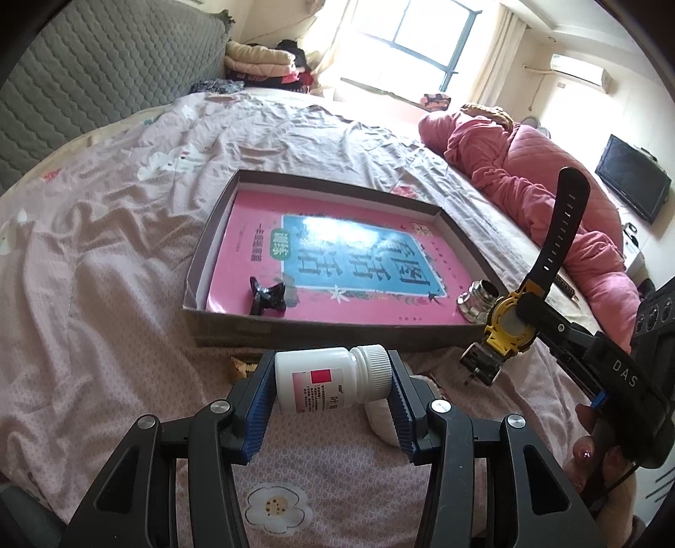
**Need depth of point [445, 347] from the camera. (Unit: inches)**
8.1 in

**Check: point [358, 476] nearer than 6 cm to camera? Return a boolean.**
false

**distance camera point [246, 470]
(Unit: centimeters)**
11.0 cm

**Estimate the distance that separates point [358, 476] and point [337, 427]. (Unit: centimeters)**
3.5 cm

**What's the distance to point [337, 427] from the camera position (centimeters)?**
14.4 cm

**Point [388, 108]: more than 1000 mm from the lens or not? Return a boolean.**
true

